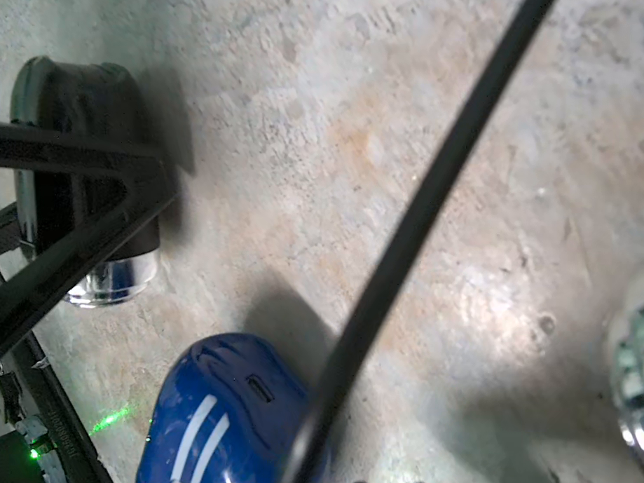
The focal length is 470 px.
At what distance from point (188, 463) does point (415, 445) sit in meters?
0.058

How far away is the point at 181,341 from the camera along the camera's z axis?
18.5 centimetres

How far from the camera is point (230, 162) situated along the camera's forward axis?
13.9 cm

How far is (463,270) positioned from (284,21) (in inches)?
2.69

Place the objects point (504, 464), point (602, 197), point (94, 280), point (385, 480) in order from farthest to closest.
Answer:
point (94, 280) → point (385, 480) → point (504, 464) → point (602, 197)

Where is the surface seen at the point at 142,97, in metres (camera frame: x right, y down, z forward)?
(-0.059, -0.046, 0.169)

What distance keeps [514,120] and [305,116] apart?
0.052 m

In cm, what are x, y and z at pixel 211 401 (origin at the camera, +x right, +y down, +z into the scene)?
(-2.6, 3.6, 11.9)

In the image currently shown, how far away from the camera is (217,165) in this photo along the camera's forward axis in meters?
0.144

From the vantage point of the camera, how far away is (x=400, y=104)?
0.093m

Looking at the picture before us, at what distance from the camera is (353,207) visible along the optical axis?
0.108 m

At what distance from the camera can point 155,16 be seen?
0.508ft

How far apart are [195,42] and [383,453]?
117 mm

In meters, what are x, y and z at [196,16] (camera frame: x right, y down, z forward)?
(-0.034, -0.059, 0.138)

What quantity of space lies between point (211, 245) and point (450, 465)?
0.094 metres

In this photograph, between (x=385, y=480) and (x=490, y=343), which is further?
(x=385, y=480)

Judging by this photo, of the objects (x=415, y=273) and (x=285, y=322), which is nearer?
(x=415, y=273)

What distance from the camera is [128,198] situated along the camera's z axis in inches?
5.64

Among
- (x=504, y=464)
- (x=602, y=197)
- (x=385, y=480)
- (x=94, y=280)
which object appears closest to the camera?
(x=602, y=197)

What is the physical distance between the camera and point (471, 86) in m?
0.083

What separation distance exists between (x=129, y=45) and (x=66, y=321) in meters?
0.166

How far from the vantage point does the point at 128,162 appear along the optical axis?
0.143 m
